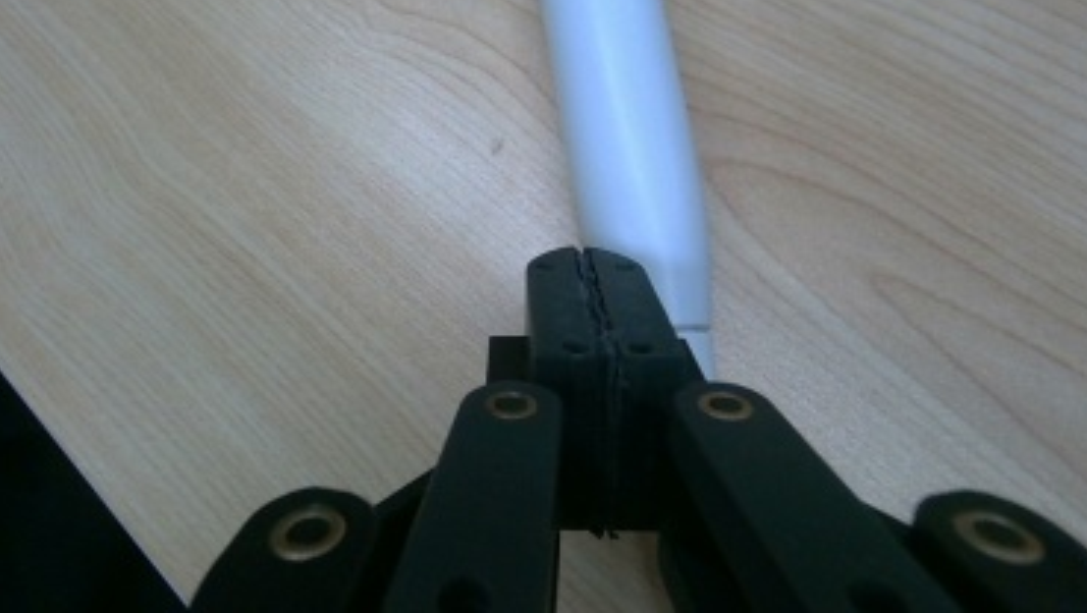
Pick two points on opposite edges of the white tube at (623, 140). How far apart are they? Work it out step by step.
Physical size ≈ 2.4 cm
Edges: (570, 150), (688, 128)
Apparent size = sqrt((688 - 570)^2 + (150 - 128)^2) = 120 px
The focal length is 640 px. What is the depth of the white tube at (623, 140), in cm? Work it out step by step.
Distance = focal length * physical size / apparent size = 640 * 2.4 / 120 = 12.8 cm
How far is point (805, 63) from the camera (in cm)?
13.9
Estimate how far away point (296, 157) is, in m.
0.148
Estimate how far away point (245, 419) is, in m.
0.131
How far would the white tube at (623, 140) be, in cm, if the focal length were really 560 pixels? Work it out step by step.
Distance = focal length * physical size / apparent size = 560 * 2.4 / 120 = 11.2 cm
